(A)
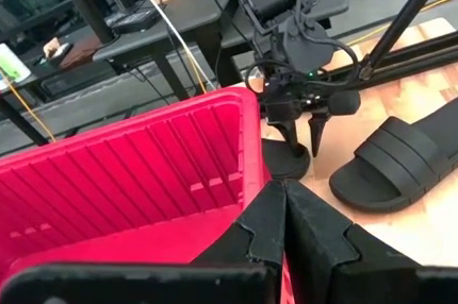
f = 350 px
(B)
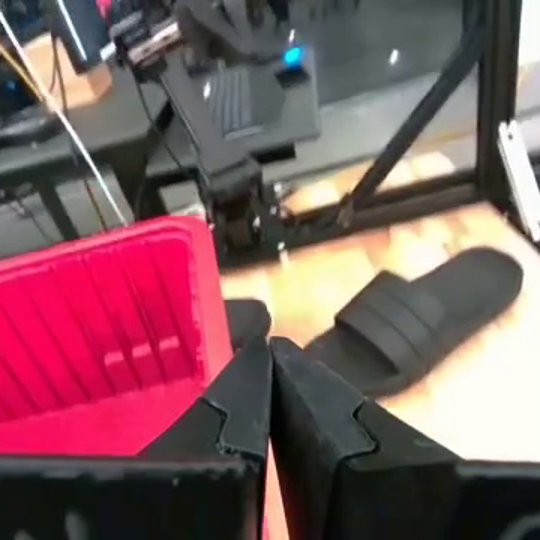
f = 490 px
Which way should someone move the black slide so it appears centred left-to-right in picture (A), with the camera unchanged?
Left
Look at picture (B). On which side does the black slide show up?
Right
